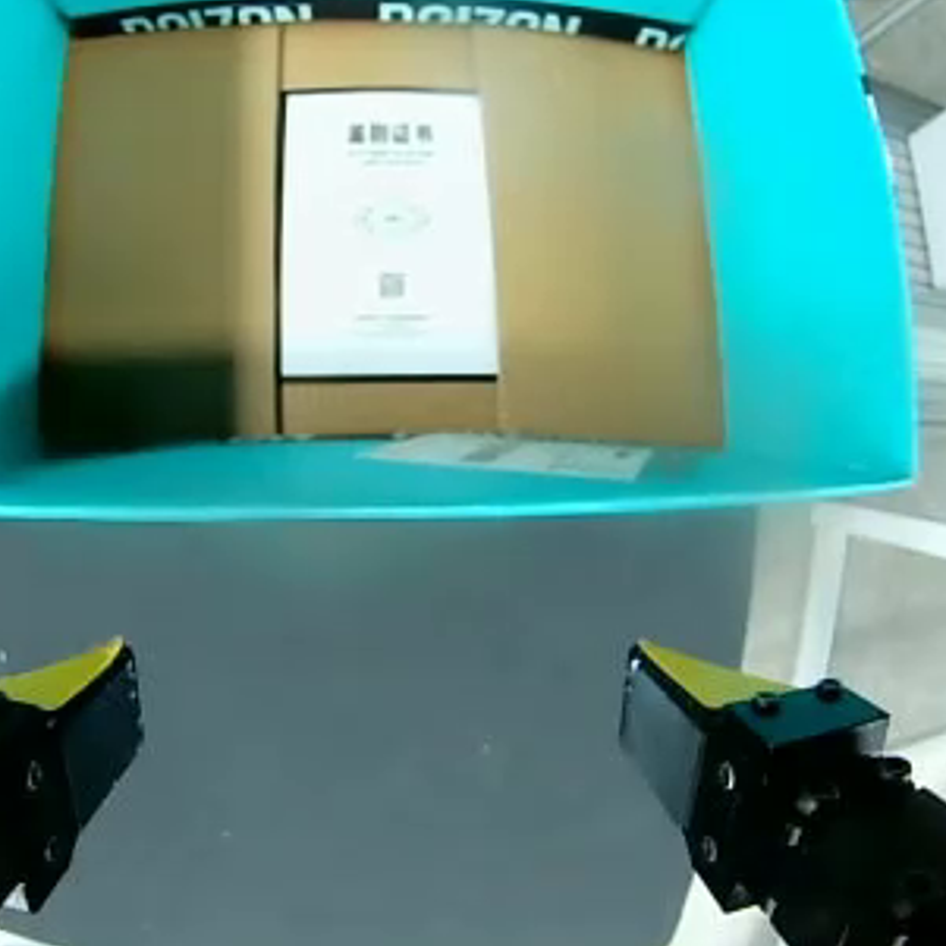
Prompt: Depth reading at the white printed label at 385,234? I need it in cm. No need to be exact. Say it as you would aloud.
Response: Thirty-four centimetres

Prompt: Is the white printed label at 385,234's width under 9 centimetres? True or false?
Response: False

